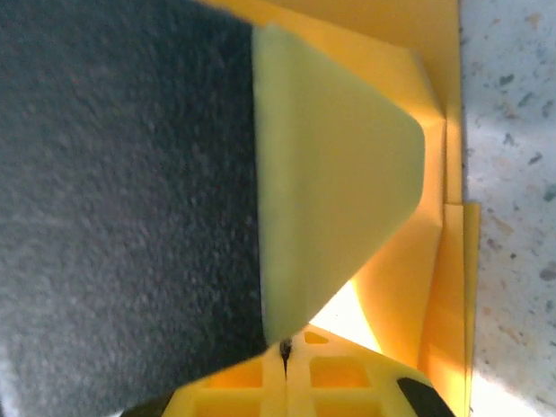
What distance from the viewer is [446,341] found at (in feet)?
0.29

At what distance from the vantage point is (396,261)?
0.10 meters

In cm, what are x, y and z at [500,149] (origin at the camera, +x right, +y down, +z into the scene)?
(4.6, -1.2, 7.1)

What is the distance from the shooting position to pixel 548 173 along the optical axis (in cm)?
6.6

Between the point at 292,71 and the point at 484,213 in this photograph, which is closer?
the point at 292,71

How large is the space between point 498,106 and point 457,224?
0.088 feet

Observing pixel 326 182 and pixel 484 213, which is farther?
pixel 484 213

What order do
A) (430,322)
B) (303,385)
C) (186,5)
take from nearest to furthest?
(186,5) < (303,385) < (430,322)

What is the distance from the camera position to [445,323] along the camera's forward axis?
89 millimetres

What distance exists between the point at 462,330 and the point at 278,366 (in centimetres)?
5.0

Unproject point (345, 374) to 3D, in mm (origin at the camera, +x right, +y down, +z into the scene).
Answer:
(14, 34, 71)

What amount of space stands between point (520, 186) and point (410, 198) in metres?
0.03

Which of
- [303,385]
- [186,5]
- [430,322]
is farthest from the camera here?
[430,322]

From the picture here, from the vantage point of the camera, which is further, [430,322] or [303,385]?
[430,322]

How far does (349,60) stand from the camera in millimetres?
88

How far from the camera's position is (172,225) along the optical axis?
0.04 m

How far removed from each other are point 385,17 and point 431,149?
3.3 centimetres

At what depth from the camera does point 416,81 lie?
7.9 centimetres

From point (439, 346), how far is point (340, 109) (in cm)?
7.8

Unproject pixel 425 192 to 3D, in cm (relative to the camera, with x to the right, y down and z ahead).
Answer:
(3.6, -0.4, 8.4)

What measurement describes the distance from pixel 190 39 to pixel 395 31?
2.55 inches

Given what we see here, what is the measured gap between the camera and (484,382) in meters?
0.09

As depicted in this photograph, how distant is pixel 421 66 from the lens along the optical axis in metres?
0.08
